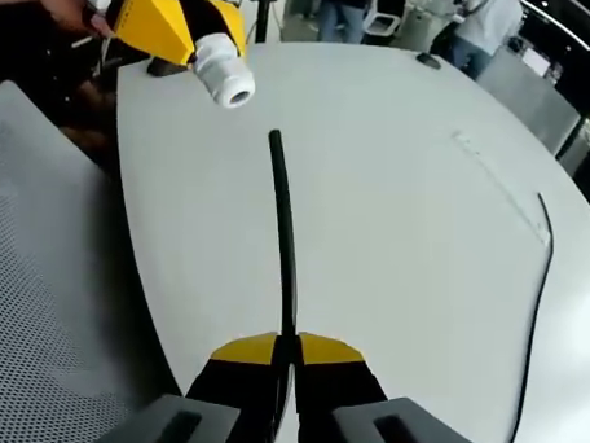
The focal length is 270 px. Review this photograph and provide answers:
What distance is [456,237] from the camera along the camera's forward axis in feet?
1.034

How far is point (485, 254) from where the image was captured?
1.012 feet

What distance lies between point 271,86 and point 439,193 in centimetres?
33.4

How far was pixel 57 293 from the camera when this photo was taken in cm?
16.9

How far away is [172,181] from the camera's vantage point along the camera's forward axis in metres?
0.285

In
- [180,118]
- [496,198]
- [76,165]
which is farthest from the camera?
[496,198]

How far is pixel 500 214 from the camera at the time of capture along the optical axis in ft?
1.198

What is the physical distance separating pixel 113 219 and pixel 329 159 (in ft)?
0.941

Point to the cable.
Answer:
(284, 244)

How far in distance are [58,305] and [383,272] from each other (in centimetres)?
31.2

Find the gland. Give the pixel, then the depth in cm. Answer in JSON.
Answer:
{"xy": [228, 75], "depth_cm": 8.9}

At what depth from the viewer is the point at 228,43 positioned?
0.093 meters

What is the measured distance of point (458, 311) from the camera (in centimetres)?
25.3

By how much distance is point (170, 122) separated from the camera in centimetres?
34.3

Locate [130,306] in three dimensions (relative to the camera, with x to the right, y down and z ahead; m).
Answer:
(-0.156, 0.085, 0.221)

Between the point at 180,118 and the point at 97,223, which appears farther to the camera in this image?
the point at 180,118

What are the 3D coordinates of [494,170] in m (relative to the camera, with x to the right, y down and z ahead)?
(0.411, -0.094, 0.444)

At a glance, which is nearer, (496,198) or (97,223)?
(97,223)

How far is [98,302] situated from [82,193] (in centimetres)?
14.7
